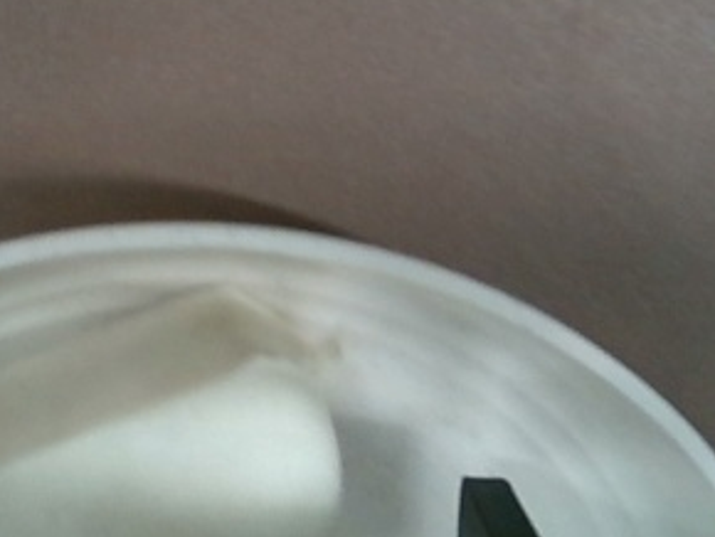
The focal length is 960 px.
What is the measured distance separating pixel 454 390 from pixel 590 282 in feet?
0.09

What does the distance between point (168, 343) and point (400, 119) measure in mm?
49

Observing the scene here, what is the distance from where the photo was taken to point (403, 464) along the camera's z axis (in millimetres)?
165

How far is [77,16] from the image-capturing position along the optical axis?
0.444 feet

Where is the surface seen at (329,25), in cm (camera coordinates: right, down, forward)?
(-0.4, -3.7, 14.2)

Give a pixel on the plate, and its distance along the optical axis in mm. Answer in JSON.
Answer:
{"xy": [183, 296], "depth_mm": 145}

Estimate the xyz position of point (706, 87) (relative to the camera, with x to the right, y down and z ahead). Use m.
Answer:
(0.054, -0.029, 0.155)

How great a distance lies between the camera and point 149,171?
0.14 meters

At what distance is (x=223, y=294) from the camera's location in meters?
0.15

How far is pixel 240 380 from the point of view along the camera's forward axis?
0.14 metres

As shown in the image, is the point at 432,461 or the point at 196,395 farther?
the point at 432,461

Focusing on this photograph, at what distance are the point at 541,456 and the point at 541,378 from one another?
0.01 metres

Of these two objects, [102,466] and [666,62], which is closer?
[102,466]

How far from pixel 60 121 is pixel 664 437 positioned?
108 millimetres

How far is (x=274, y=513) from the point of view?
0.437ft

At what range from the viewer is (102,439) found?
0.416ft

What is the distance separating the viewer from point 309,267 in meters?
0.15
